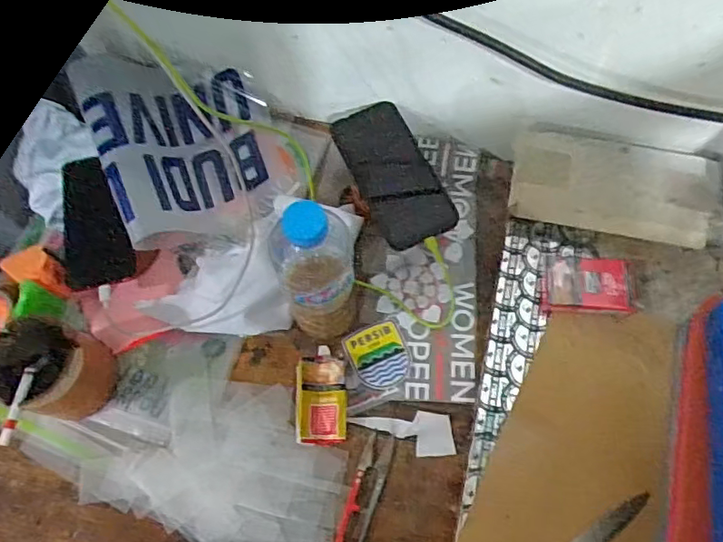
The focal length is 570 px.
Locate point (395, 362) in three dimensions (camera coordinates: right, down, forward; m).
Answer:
(0.035, 0.096, 0.593)

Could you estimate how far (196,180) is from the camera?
0.657m

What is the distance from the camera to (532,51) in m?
0.524

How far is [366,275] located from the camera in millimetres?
634

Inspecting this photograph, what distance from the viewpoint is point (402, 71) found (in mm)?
610

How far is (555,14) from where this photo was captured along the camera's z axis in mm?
493

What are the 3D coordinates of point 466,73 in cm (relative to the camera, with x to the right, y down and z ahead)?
(10.9, -20.4, 58.6)

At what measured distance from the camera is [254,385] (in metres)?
0.591

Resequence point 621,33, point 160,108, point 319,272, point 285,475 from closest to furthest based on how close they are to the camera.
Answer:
point 319,272, point 621,33, point 285,475, point 160,108

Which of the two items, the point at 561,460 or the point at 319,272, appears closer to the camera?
the point at 319,272

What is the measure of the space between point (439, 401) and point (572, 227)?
0.225 metres

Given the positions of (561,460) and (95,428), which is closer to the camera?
(561,460)

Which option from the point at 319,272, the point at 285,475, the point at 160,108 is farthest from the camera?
the point at 160,108

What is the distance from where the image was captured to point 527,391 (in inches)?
20.72

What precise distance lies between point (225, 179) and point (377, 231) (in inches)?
7.75

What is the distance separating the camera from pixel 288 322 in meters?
0.615

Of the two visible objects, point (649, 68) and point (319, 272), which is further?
point (649, 68)

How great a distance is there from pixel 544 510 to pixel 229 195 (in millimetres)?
470

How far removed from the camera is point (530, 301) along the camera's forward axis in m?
0.561

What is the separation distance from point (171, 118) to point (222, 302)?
0.239 metres

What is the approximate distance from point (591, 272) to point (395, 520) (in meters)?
0.301

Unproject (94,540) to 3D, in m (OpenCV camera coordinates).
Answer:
(-0.254, 0.257, 0.540)

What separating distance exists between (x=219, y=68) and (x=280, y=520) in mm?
516
